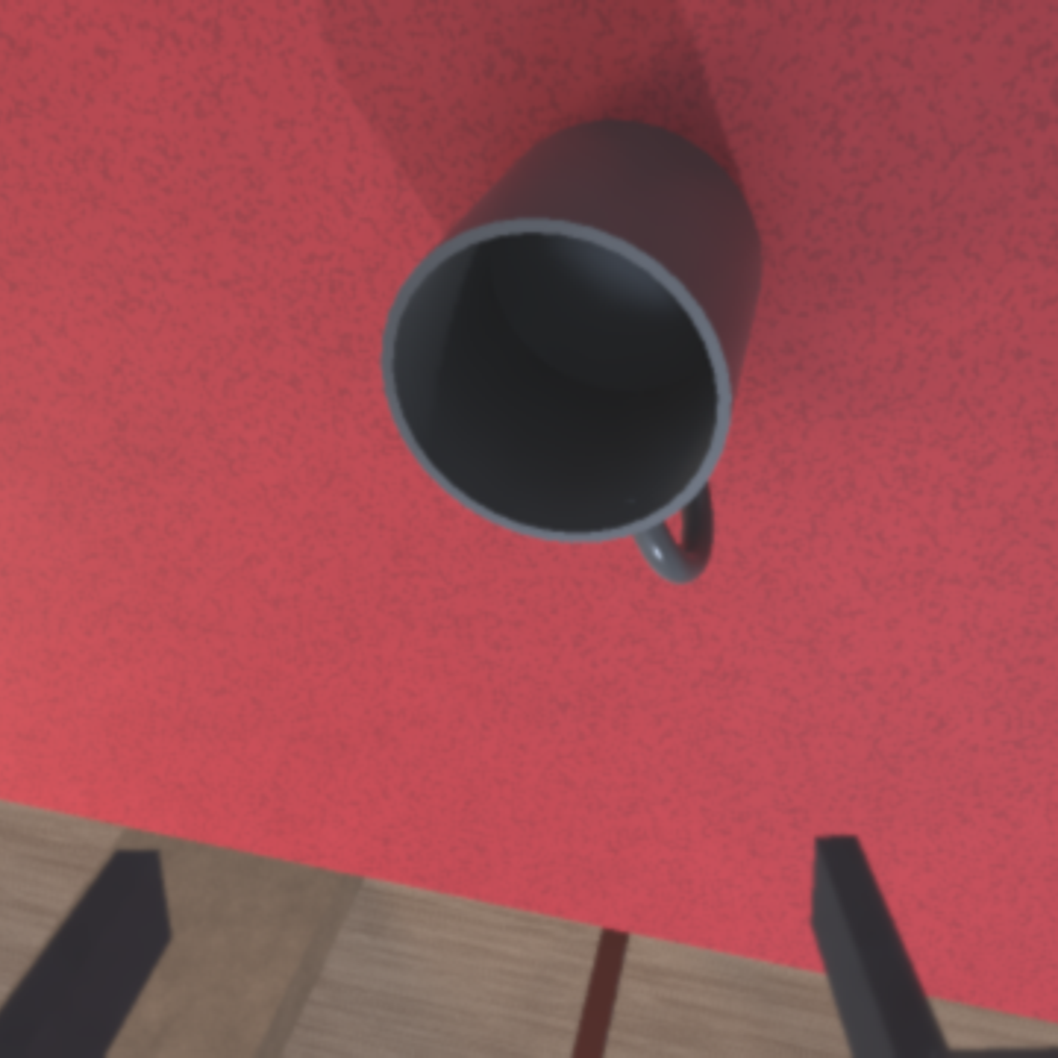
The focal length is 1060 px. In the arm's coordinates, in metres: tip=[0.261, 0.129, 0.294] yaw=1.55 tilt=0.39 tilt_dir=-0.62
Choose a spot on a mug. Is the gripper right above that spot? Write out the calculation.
Mug: at (583, 342)
Where the gripper would land: (741, 167)
Gap right in the image ≈ -0.045 m
Gap up in the image ≈ -0.055 m
Image right, in the arm's axes = (cos(yaw), sin(yaw)) = (cos(1.55), sin(1.55)) = (0.021, 1.000)
Image up, in the arm's axes = (-sin(yaw), cos(yaw)) = (-1.000, 0.021)
Move = gap right * image right + gap up * image up = -0.045 * (0.021, 1.000) + (-0.055) * (-1.000, 0.021) = (0.054, -0.046) m
Goal = tip + move = (0.261, 0.129) + (0.054, -0.046) = (0.315, 0.083) m
Distance to move = sqrt(0.054^2 + (-0.046)^2) = 0.071 m
Lined up (within 0.02 m)? 0.071 >= 0.02, so no
